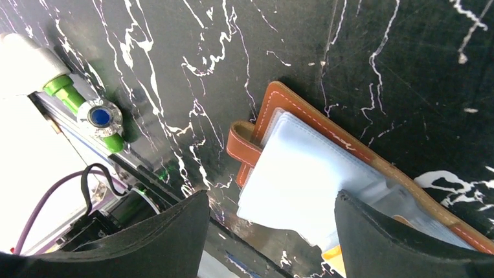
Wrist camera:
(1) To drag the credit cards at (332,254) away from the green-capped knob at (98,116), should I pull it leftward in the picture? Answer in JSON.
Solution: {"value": "no"}
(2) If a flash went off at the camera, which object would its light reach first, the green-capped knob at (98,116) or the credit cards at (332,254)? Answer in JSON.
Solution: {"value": "the credit cards"}
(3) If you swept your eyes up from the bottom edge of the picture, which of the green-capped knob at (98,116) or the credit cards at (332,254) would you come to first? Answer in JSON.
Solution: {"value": "the credit cards"}
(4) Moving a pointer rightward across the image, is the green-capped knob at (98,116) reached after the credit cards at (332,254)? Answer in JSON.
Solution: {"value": "no"}
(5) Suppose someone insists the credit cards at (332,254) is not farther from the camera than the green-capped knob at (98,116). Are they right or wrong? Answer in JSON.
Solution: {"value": "right"}
